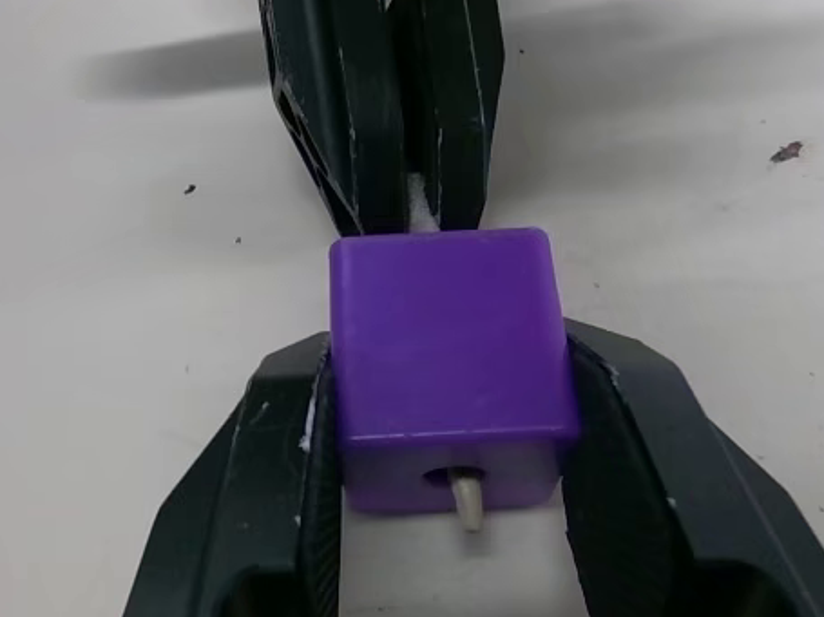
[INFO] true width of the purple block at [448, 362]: 1.0 in
